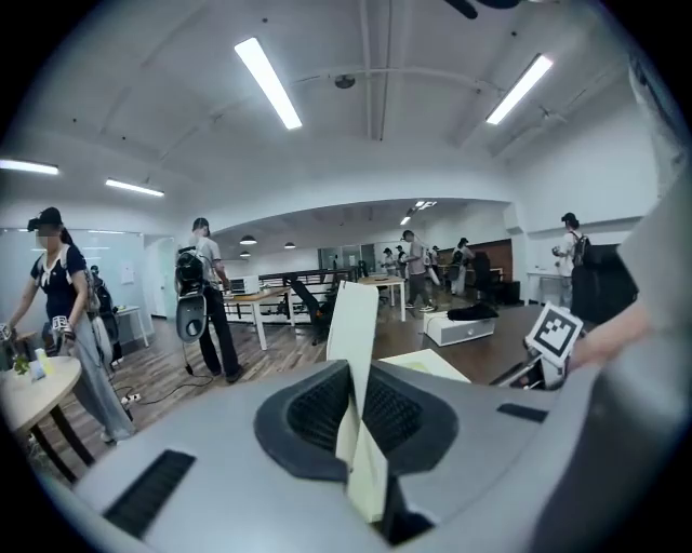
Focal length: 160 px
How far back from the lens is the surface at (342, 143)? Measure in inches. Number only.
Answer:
98.7
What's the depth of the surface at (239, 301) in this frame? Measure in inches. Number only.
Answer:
75.1
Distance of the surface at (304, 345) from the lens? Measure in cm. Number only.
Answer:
213.8
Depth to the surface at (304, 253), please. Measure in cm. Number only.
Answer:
490.6
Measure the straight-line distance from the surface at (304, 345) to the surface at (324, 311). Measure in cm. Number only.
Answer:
56.2
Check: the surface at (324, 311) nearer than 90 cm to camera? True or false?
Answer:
false
